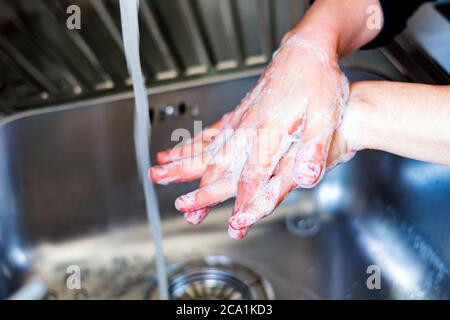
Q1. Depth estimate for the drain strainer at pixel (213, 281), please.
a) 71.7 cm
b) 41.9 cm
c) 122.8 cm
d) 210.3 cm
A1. a)

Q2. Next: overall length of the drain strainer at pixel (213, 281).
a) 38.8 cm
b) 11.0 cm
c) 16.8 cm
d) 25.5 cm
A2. b)

